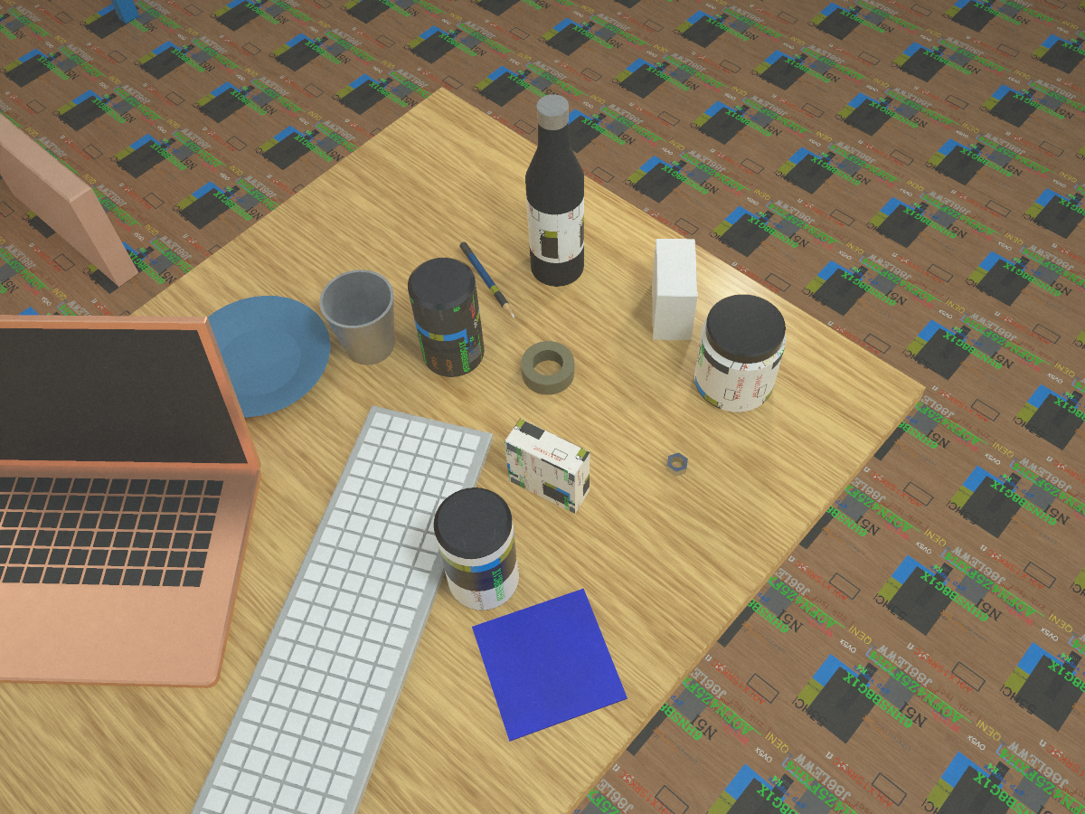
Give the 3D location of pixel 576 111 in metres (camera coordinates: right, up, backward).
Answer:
(0.080, 0.699, -2.461)

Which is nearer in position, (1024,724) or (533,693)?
(533,693)

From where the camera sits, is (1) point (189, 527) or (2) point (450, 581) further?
(1) point (189, 527)

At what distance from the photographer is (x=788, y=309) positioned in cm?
112.8

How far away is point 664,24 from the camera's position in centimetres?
262.2

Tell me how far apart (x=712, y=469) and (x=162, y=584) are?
0.534m

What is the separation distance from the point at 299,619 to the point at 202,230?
5.152 feet

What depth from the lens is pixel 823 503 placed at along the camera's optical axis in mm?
1001

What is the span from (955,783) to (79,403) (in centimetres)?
138.9

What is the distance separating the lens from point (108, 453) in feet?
3.338

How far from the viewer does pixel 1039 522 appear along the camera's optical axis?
1.853m

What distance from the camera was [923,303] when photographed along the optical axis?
2124 millimetres

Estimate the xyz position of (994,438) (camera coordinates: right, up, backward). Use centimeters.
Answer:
(84.7, -5.8, -194.9)

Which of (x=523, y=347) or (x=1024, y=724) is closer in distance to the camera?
(x=523, y=347)

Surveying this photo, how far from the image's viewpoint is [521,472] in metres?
0.993

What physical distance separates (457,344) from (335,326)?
123mm

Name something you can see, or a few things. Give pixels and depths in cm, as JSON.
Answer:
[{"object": "pencil", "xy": [485, 278], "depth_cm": 115.4}, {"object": "cup", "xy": [358, 307], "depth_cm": 110.7}]

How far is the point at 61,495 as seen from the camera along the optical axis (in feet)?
3.336
